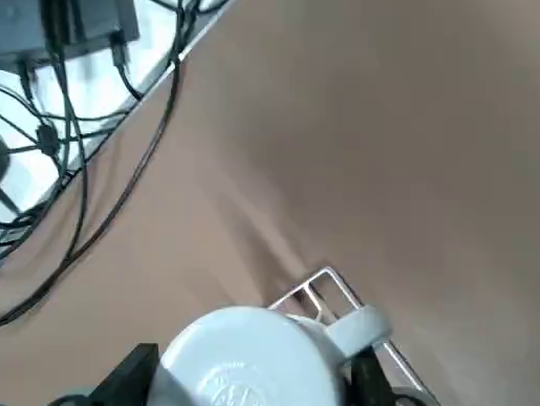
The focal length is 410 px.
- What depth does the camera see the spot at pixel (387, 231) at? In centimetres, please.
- 34.7 cm
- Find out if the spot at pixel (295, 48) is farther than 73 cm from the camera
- no
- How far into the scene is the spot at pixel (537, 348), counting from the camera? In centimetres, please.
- 31.9 cm
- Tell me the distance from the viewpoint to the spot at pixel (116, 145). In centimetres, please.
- 41.4 cm
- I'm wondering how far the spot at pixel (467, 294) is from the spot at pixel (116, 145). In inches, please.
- 14.0 in
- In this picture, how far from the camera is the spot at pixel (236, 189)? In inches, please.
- 15.0 in
